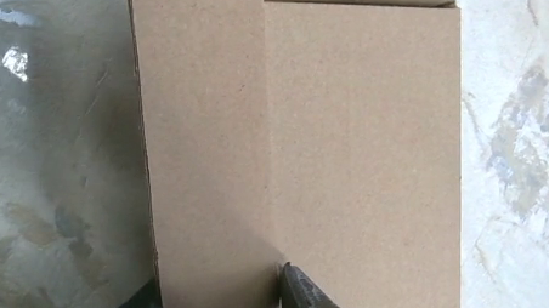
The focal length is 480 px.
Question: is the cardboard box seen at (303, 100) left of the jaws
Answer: no

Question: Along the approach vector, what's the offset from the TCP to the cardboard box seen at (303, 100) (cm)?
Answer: 4.0 centimetres

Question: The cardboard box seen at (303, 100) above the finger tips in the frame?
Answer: yes

